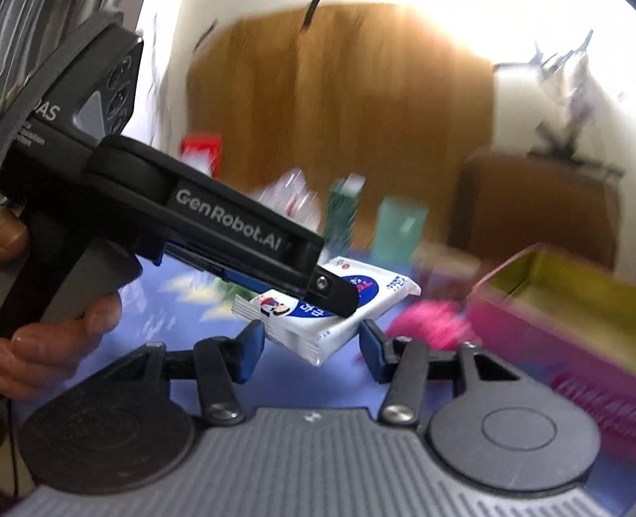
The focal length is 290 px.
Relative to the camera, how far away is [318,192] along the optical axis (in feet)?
2.040

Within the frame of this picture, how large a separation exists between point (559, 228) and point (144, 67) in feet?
3.682

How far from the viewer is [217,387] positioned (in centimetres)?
6.6

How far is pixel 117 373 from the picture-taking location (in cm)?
6.6

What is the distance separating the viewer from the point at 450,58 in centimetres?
42.0

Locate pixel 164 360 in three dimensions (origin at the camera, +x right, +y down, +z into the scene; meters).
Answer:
(-0.045, 0.033, 0.079)

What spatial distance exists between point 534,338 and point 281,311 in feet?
0.591

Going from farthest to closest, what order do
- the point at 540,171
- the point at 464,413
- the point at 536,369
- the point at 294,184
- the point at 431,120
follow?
the point at 294,184 → the point at 431,120 → the point at 540,171 → the point at 536,369 → the point at 464,413

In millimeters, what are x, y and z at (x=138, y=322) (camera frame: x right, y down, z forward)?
(-166, 65, 247)

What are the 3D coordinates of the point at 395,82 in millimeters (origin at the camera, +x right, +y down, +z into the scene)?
(167, -332, 484)

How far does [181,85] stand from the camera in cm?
71.4

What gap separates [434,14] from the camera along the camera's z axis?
401mm

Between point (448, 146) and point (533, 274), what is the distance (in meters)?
0.274

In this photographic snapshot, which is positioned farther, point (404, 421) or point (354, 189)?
point (354, 189)

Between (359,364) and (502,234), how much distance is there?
0.387 metres

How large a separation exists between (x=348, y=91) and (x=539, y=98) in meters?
0.388

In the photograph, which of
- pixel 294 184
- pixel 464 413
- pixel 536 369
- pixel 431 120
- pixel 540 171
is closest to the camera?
pixel 464 413

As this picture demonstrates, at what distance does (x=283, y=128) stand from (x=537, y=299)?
0.596 m

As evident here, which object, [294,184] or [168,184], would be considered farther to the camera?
[294,184]

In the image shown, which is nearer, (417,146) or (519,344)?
(519,344)

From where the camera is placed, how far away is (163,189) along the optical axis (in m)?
0.076

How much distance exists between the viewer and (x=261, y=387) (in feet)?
0.643

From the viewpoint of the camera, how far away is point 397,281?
0.173 m
